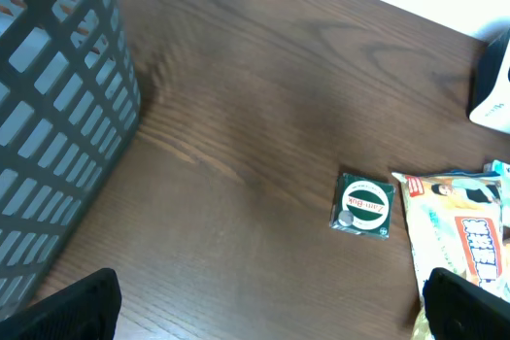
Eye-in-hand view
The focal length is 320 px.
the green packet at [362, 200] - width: 6 cm
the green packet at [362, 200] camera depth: 36 cm
